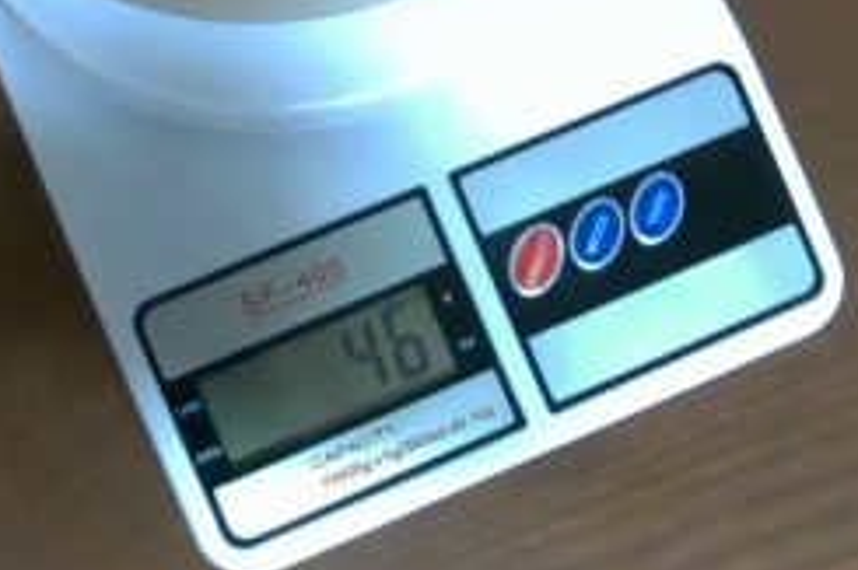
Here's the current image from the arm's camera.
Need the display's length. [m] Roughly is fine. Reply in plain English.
I'd put the display at 0.05m.
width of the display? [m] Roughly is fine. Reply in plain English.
0.02m
